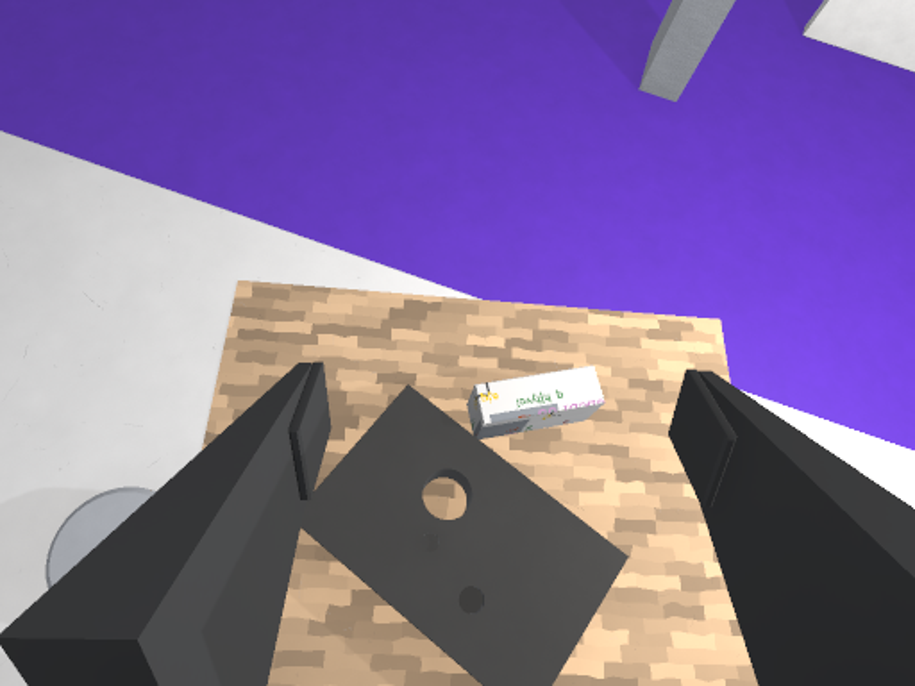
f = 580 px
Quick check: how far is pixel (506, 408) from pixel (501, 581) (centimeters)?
11.7 centimeters
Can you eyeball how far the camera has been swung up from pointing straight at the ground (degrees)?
24 degrees
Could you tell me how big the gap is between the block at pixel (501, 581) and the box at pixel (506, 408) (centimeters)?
0.6 centimeters
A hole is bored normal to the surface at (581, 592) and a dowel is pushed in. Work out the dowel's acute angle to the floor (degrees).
90 degrees
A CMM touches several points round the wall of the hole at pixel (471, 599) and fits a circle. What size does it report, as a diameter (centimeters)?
1.7 centimeters
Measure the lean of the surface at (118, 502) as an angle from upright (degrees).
89 degrees
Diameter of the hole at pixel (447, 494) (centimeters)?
3.5 centimeters
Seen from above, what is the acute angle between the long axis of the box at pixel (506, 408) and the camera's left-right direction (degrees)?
12 degrees
